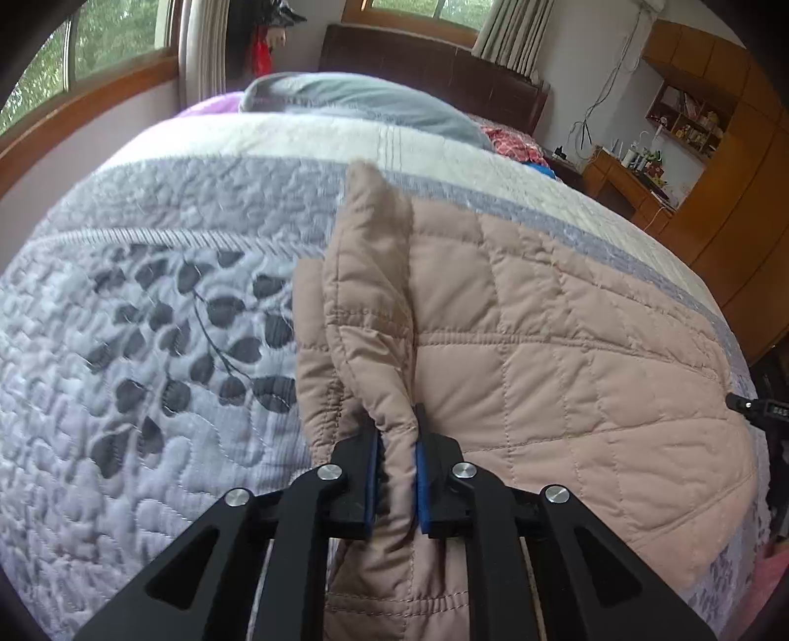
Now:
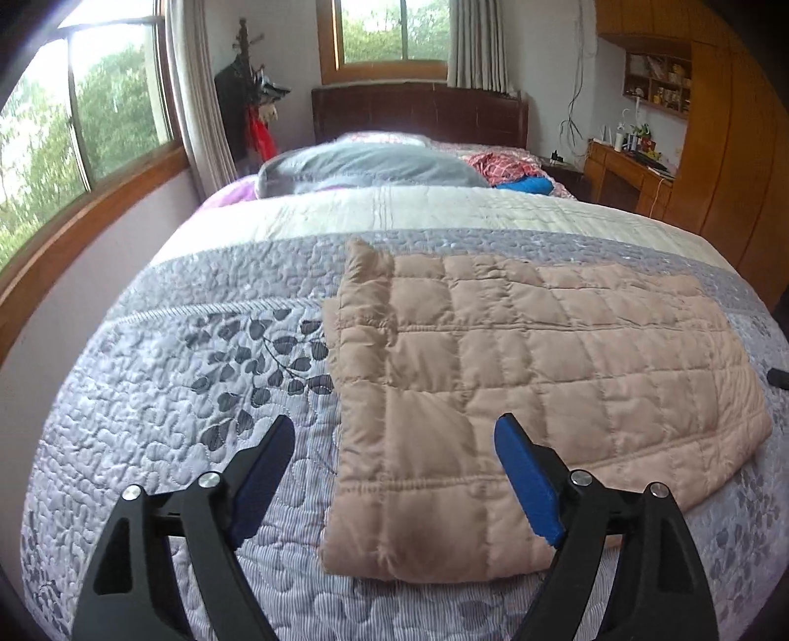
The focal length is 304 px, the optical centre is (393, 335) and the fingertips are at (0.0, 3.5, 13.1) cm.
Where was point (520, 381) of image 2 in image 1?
[585, 428]
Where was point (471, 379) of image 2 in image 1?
[520, 427]
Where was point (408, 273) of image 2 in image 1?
[434, 230]
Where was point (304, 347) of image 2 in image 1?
[254, 320]
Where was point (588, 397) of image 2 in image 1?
[658, 446]
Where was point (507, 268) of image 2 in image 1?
[556, 254]
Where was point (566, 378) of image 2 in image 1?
[635, 422]
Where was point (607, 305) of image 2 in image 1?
[656, 331]
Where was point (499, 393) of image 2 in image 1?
[557, 447]
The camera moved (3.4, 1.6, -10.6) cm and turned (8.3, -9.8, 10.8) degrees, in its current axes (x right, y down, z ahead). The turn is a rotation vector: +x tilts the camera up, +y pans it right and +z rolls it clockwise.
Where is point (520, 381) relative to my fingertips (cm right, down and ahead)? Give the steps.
Same point in image 1: (585, 428)
Lens distortion: too large to triangulate
Depth by eye ≈ 18.9 cm
Right of the camera ≈ 8.5 cm
Down from the camera ≈ 3.1 cm
From the fingertips = (right, down, depth) − fingertips = (8.5, 3.1, 18.9) − (0.0, 3.5, 13.1) = (8.5, -0.4, 5.8) cm
If I closed now, would that point be between the fingertips? no
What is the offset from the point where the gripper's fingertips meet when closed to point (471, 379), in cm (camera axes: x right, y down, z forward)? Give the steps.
Same point in image 1: (520, 427)
Lens distortion: too large to triangulate
Depth by eye ≈ 19.1 cm
Right of the camera = (x − centre x) × depth ÷ focal length = (471 − 393) × 19.1 ÷ 304 = 4.9 cm
Down from the camera = (y − centre y) × depth ÷ focal length = (379 − 335) × 19.1 ÷ 304 = 2.8 cm
From the fingertips = (right, down, depth) − fingertips = (4.9, 2.8, 19.1) − (0.0, 3.5, 13.1) = (4.9, -0.7, 6.0) cm
If I closed now, would that point be between the fingertips? no
